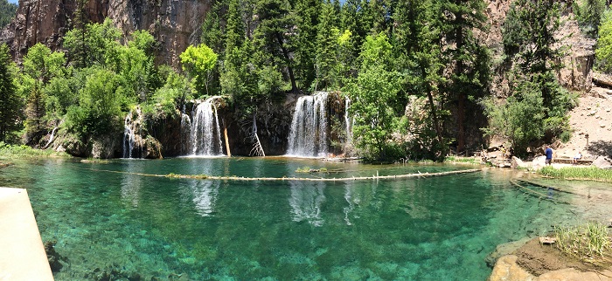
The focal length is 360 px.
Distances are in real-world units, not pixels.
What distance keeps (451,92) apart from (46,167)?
3121cm

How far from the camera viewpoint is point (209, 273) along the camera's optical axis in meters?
7.81

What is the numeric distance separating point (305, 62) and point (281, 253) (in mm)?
35326

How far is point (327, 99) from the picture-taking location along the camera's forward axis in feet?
123

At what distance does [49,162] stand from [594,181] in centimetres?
3539

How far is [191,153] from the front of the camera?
39.3m

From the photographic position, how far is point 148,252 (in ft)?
29.3

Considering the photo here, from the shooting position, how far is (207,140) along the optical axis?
39.7 metres

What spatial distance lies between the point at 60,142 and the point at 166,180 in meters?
22.2

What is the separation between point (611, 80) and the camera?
30.8 meters

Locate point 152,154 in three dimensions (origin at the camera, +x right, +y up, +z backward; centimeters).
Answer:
(-1487, -140, -3522)

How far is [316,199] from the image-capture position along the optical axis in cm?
1535

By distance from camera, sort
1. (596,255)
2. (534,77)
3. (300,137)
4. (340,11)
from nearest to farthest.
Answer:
(596,255) → (534,77) → (300,137) → (340,11)

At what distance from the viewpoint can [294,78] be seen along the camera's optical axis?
44.1 meters

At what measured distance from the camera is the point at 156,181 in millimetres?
19688

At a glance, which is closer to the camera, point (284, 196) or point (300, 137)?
point (284, 196)

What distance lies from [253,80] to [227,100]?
374 centimetres

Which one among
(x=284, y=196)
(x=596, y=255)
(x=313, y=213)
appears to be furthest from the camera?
(x=284, y=196)

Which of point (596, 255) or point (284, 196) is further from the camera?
point (284, 196)

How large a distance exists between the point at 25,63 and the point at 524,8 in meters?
66.0

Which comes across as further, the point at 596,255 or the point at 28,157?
the point at 28,157

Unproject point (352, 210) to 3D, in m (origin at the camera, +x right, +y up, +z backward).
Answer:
(1.72, -2.58, -13.33)

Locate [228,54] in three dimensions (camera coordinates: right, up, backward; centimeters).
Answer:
(-953, 1060, -4475)
